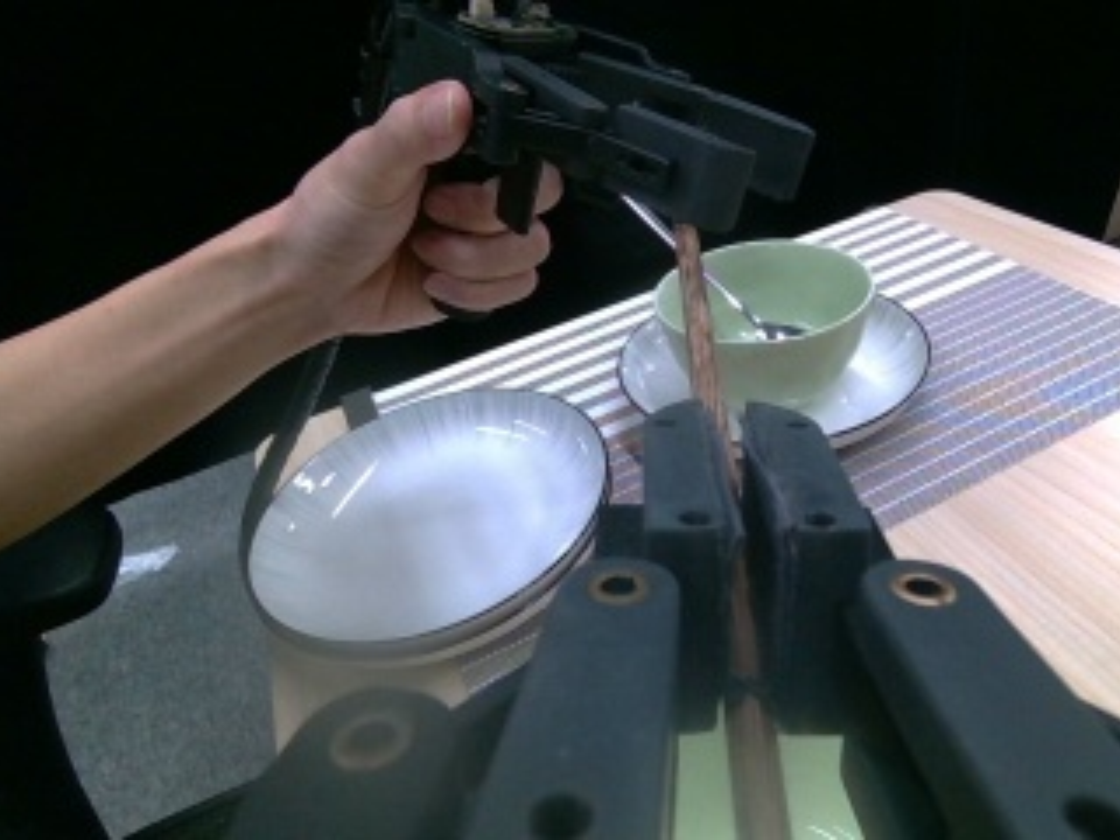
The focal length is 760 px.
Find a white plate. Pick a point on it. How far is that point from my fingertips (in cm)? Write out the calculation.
Where the fingertips would meet: pixel (716, 461), depth ≈ 11.2 cm
White plate: pixel (428, 523), depth ≈ 40.1 cm
Ahead = object depth − fingertip depth = 40.1 − 11.2 = 28.9 cm
Right of the fingertips ≈ -12.9 cm
Down from the fingertips ≈ 4.9 cm
Total distance = √(ahead² + right² + down²) = √(28.9² + (-12.9)² + 4.9²) = 32.0 cm
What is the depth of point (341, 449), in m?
0.423
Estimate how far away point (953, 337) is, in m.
0.486
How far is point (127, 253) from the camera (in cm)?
112.6
